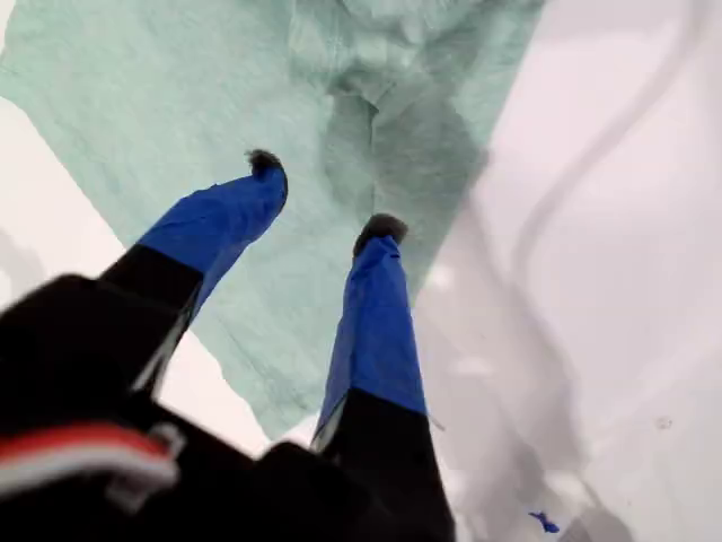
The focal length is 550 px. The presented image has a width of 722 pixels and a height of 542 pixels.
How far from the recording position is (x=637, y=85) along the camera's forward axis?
0.604 ft

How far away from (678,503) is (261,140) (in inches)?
9.44

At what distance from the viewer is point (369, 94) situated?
0.214 m

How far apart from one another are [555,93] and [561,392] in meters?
0.125

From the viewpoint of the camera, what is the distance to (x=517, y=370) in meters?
0.243

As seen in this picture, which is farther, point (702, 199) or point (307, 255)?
point (307, 255)

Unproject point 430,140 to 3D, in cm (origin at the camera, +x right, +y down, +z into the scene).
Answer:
(2.8, -5.1, 21.5)

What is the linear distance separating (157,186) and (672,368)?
0.808 feet

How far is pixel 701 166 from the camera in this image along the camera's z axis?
0.187 meters

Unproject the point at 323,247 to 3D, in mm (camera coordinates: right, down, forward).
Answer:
(-16, -11, 258)

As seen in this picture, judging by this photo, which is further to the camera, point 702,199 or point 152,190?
point 152,190

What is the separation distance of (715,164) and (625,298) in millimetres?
56

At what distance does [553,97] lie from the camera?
0.637 ft

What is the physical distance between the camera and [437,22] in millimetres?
196

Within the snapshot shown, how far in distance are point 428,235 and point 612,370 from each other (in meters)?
0.093

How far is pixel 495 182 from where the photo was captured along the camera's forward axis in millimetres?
213

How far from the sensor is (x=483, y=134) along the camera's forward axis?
0.680 ft

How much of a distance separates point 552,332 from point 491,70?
0.108 meters

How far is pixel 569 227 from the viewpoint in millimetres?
211

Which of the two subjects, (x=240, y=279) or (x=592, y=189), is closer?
(x=592, y=189)

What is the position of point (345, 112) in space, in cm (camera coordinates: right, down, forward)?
(-0.5, -6.5, 22.4)
